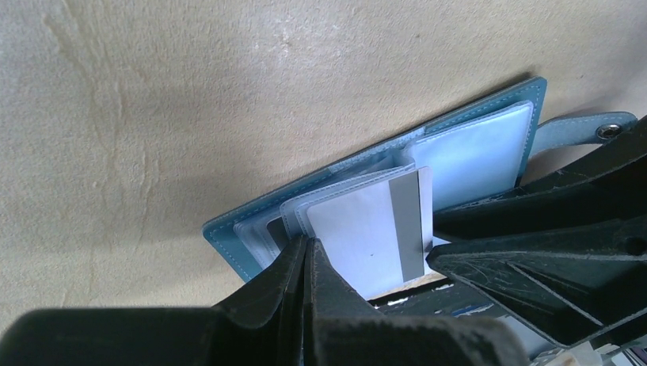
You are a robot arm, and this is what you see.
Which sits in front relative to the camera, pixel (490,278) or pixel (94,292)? pixel (94,292)
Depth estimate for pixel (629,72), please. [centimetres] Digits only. 17.7
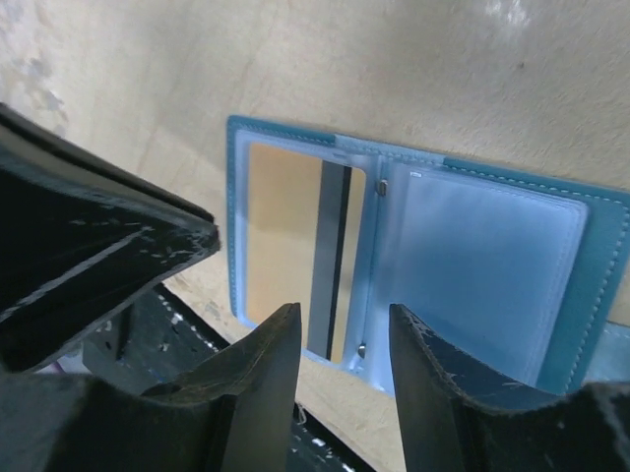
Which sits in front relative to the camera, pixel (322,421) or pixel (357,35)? pixel (357,35)
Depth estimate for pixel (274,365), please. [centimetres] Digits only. 9.4
